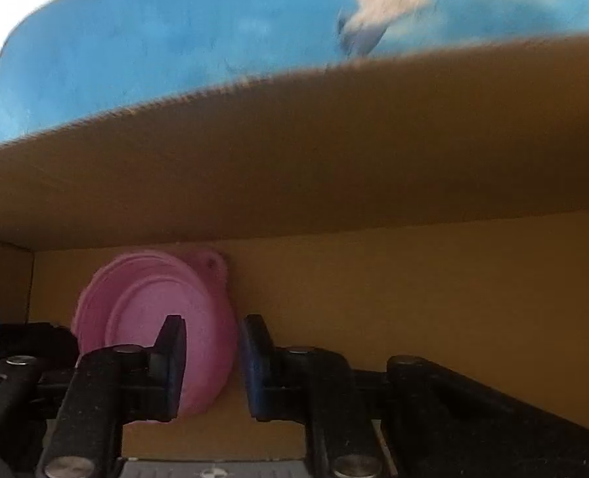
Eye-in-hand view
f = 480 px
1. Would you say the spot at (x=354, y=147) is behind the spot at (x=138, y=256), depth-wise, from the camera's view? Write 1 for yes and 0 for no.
0
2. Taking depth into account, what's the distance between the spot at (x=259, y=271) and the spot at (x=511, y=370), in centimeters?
10.3 centimetres
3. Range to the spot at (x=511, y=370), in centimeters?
15.3 centimetres
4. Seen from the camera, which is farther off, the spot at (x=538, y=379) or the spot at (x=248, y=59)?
The spot at (x=248, y=59)
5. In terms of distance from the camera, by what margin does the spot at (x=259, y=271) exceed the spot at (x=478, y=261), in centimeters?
3.0 centimetres
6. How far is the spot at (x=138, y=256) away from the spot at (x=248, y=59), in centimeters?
10.4 centimetres
